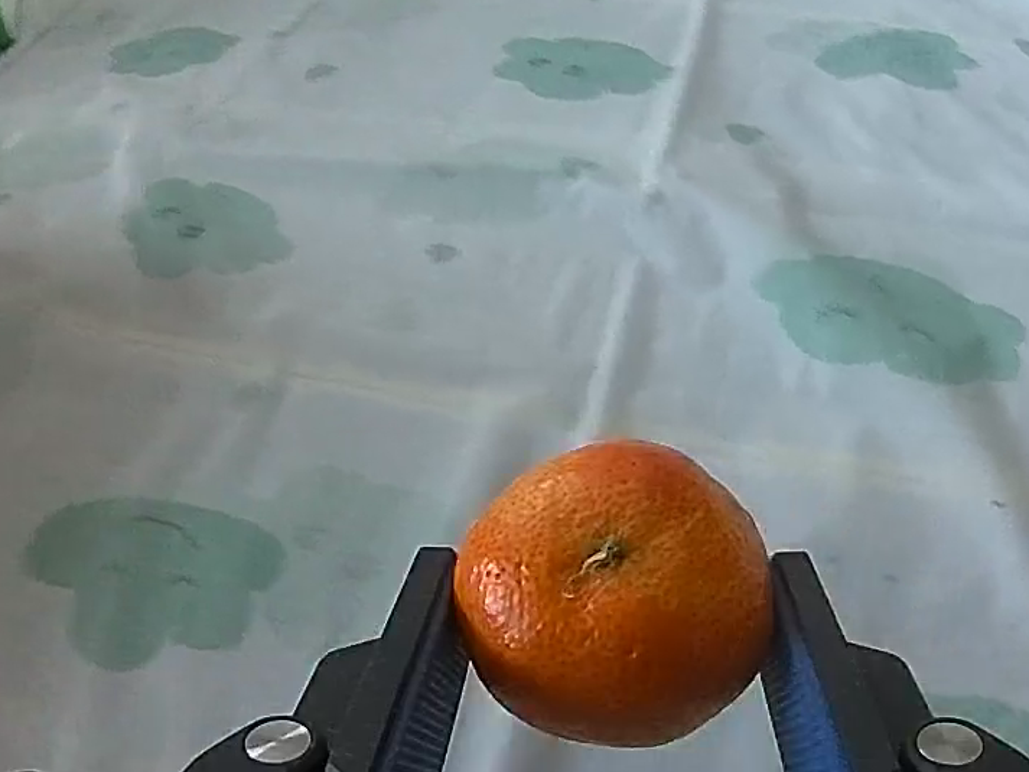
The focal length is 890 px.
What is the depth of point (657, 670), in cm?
9.5
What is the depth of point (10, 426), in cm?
20.5
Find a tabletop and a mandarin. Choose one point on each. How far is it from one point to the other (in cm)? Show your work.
Tabletop: pixel (892, 175), depth ~ 26.5 cm
Mandarin: pixel (611, 593), depth ~ 9.7 cm
Difference in the image plane ~ 11.9 cm
Depth difference = 26.5 - 9.7 = 16.8 cm
Total distance = sqrt(difference in the image plane**2 + depth difference**2) = sqrt(11.9**2 + 16.8**2) = 20.6 cm
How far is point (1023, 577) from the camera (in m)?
0.171
